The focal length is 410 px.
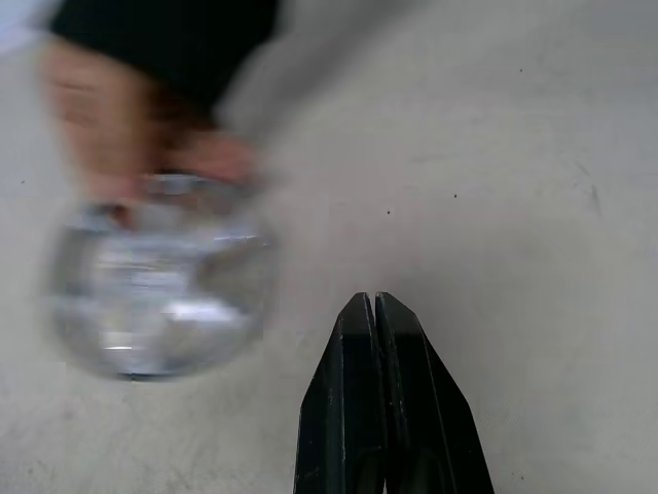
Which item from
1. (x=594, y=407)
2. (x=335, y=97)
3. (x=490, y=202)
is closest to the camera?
(x=594, y=407)

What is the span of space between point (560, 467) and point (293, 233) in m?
0.118

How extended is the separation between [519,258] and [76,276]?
180 mm

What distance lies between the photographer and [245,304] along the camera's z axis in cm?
15.5

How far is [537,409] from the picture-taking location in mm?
115

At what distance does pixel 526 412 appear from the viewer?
11.5 cm

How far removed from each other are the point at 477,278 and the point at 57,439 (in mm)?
160

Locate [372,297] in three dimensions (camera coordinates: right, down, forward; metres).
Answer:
(0.017, 0.018, 0.146)

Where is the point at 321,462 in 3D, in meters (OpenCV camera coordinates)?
(0.000, 0.032, 0.060)

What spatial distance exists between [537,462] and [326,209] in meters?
0.115

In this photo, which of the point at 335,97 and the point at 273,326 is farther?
the point at 335,97

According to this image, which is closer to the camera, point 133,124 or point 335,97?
point 133,124

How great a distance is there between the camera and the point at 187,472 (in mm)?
127

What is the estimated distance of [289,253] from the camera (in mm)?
165

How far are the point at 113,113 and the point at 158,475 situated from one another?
0.120 m

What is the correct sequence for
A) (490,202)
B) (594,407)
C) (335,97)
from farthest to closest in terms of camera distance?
(335,97), (490,202), (594,407)

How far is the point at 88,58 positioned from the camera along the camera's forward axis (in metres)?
0.127

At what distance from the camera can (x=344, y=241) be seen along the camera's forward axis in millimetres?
164

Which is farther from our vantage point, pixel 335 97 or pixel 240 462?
pixel 335 97

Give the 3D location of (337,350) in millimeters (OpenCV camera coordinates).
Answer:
(3, 19, 76)

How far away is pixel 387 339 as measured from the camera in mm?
77

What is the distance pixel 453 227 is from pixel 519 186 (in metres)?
0.033

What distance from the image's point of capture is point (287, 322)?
14.8cm
